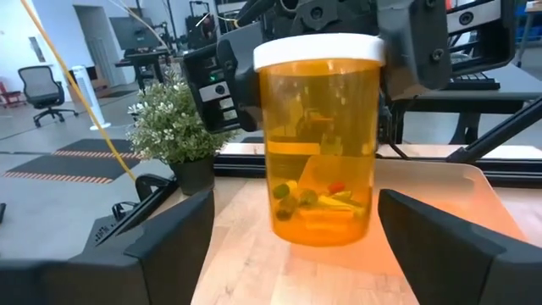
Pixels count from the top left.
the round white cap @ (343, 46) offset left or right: 10 millimetres to the right
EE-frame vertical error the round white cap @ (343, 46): 58 millimetres up
